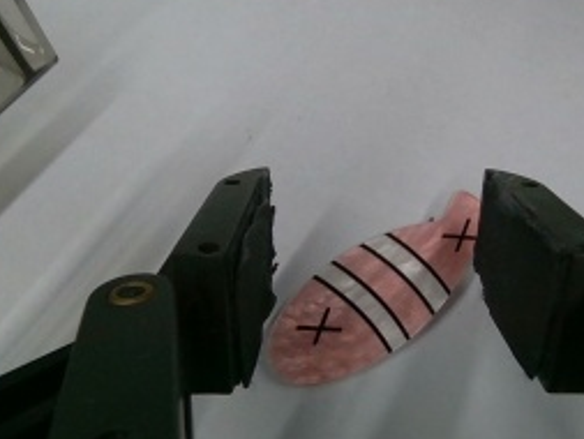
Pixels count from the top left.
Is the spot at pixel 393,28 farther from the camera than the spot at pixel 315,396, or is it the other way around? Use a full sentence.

Of the spot at pixel 393,28 and the spot at pixel 315,396, the one sitting further away is the spot at pixel 393,28.

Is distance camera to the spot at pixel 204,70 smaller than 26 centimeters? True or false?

true

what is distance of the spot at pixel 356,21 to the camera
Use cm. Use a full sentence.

The spot at pixel 356,21 sits 15.2 centimeters from the camera.

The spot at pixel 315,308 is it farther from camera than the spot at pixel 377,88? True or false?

false

